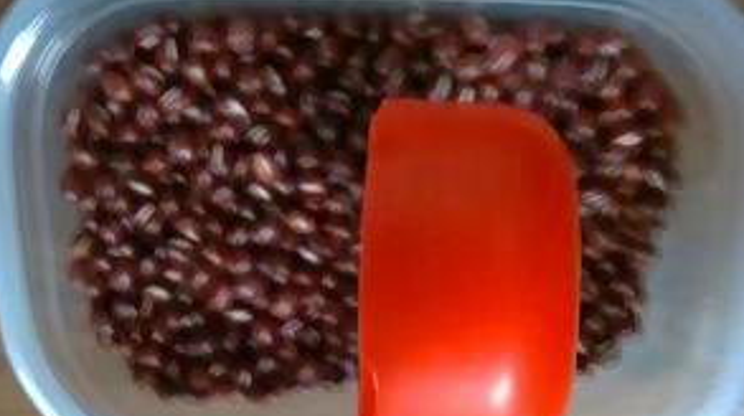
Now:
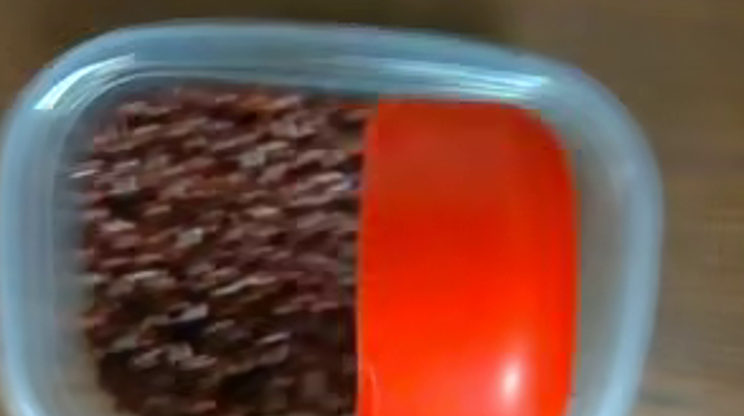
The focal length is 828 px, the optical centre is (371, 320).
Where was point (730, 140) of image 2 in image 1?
out of view
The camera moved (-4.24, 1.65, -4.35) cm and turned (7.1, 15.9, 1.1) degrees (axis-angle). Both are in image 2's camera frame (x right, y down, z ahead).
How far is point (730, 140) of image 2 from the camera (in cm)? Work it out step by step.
In image 1: out of view, so can't triangulate
Estimated depth ≈ 28.5 cm
